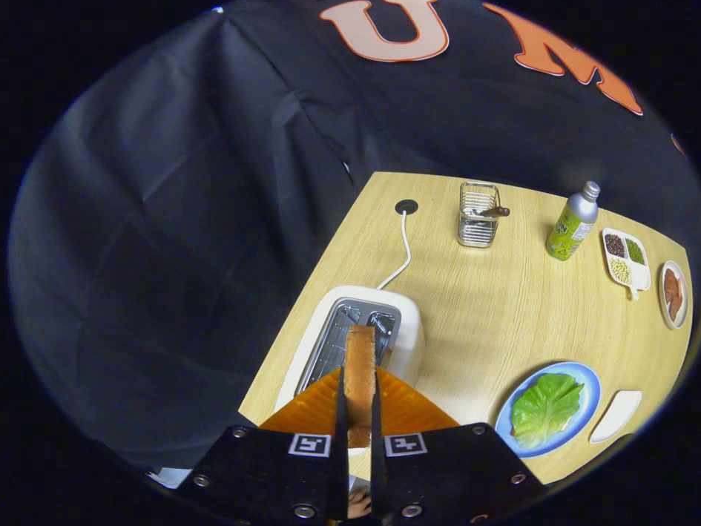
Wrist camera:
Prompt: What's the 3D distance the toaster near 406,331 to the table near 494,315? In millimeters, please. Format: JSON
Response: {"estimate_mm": 230}

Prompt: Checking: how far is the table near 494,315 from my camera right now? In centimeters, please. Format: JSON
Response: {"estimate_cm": 36.2}

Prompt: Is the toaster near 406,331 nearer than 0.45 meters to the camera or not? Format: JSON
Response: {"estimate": true}

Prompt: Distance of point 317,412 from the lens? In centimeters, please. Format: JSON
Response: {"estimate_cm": 8.7}

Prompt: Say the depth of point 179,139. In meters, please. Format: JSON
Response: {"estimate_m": 0.475}

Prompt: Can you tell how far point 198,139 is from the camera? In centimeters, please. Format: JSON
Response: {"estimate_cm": 52.4}

